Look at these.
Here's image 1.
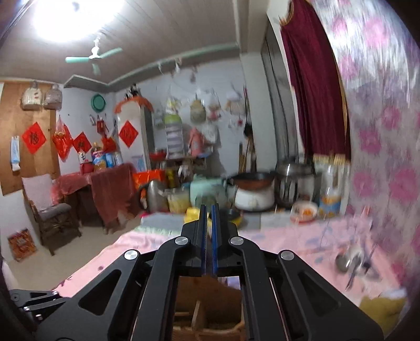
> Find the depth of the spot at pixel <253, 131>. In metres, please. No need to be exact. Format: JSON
{"answer_m": 2.1}
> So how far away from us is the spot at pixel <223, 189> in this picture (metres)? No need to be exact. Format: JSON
{"answer_m": 0.9}
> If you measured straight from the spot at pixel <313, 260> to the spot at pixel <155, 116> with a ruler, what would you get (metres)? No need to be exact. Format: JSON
{"answer_m": 2.7}
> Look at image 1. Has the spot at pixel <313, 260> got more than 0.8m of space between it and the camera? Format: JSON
{"answer": false}
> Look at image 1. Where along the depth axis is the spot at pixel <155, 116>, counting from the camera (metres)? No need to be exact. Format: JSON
{"answer_m": 2.5}
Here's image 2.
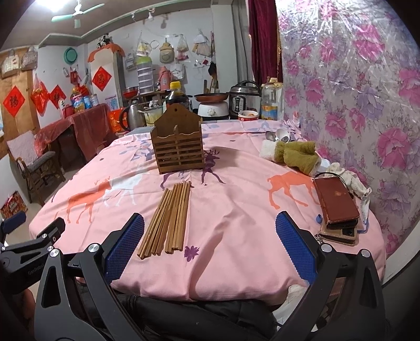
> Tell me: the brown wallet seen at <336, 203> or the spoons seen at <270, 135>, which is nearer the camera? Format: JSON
{"answer": "brown wallet"}
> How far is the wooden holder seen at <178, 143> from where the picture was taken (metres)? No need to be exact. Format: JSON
{"answer_m": 0.4}
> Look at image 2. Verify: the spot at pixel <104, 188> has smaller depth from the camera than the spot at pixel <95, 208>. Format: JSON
{"answer": false}
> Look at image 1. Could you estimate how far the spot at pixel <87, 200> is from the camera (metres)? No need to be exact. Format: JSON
{"answer_m": 1.8}
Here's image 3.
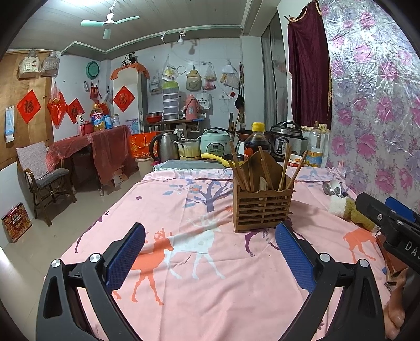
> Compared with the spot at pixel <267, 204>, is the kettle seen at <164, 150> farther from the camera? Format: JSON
{"answer": true}
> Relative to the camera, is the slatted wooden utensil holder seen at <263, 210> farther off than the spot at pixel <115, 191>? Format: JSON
{"answer": false}
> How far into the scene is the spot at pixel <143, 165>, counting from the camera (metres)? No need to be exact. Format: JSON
{"answer_m": 2.1}
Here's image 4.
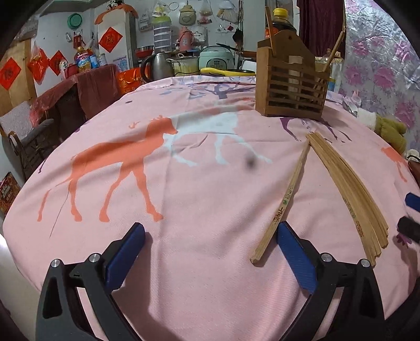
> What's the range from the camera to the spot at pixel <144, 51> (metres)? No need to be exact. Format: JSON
{"answer_m": 1.4}
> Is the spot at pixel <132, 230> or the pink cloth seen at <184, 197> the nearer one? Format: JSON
{"answer": "spot at pixel <132, 230>"}
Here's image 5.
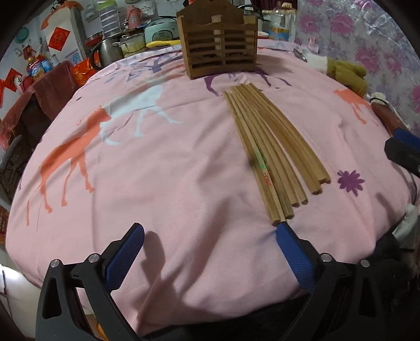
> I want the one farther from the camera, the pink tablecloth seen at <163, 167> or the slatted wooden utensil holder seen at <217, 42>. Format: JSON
{"answer": "slatted wooden utensil holder"}
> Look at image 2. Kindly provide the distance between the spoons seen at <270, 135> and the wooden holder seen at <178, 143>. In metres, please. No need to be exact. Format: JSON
{"answer_m": 0.4}
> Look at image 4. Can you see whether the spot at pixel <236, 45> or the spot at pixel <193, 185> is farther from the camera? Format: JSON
{"answer": "spot at pixel <236, 45>"}
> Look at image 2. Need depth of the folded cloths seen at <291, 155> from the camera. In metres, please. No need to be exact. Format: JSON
{"answer_m": 0.4}
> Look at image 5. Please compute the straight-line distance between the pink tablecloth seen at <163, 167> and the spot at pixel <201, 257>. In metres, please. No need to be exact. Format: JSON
{"answer_m": 0.1}
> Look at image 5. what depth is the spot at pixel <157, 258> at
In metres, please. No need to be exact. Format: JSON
{"answer_m": 0.1}
